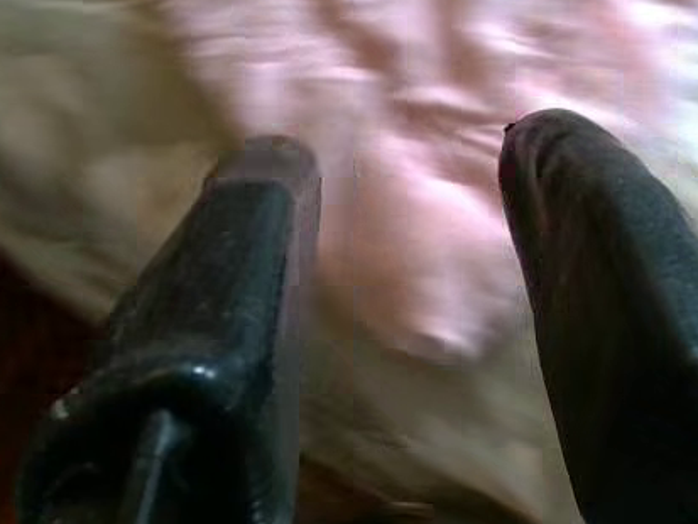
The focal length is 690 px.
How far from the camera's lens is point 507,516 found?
0.777ft

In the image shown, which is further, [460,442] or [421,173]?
[460,442]

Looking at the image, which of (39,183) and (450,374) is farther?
(39,183)

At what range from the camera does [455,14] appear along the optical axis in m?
0.20

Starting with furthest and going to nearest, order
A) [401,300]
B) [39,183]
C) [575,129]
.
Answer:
[39,183] → [401,300] → [575,129]

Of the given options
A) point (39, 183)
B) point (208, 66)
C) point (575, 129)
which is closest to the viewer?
point (575, 129)

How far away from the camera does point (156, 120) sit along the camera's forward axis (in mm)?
238

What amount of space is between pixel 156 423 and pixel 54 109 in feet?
0.72

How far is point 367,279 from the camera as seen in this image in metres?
0.19

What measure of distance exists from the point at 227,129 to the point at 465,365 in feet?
0.36

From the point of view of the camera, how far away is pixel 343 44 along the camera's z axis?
207 mm

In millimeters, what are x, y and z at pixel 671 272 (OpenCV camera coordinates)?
(29, 1, 59)

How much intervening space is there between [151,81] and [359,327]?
0.11 metres

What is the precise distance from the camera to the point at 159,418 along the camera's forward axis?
68 mm

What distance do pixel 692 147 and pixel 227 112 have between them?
148 mm

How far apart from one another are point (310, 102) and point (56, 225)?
15.7 centimetres

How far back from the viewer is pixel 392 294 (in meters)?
0.18

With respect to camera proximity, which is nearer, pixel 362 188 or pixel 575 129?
pixel 575 129

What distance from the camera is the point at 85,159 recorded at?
254 mm

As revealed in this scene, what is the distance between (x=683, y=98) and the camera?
204 mm

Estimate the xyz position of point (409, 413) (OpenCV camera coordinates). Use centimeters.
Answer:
(2.1, 5.3, 23.2)

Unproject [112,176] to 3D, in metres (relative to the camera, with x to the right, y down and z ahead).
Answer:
(-0.086, -0.031, 0.251)

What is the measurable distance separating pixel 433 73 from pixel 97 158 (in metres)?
0.13
